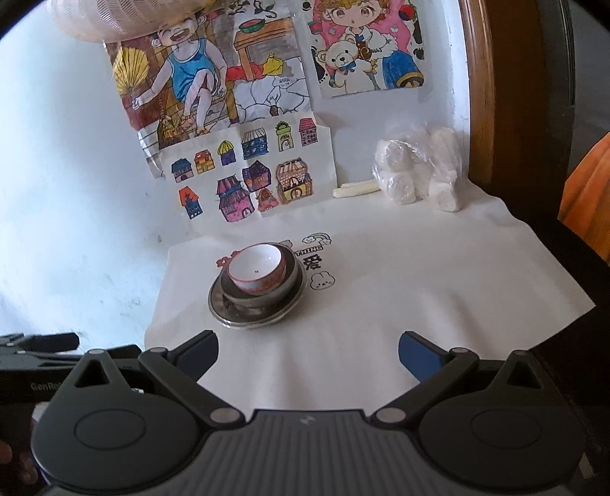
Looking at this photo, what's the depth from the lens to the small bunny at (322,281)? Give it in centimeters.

47.9 centimeters

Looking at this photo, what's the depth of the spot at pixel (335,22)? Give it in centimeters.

43.2 centimeters

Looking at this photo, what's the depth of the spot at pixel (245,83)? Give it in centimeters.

49.0 centimeters

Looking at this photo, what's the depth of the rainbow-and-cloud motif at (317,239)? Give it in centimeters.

57.6 centimeters

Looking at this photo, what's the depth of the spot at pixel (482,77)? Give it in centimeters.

43.7 centimeters

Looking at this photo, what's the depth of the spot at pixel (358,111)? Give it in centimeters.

57.0 centimeters

